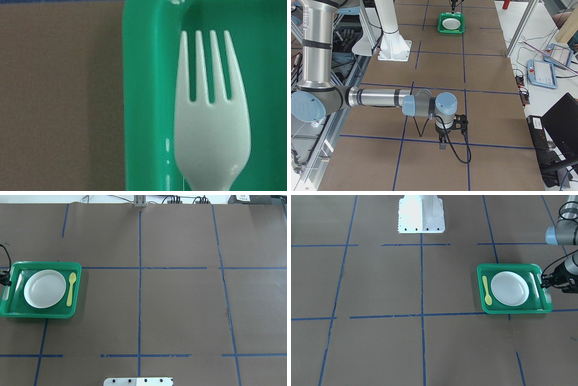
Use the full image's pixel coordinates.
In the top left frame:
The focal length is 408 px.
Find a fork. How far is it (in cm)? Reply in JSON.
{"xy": [210, 131], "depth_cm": 14.0}
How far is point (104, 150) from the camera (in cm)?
20.2
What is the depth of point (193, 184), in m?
0.14
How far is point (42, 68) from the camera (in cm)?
19.9
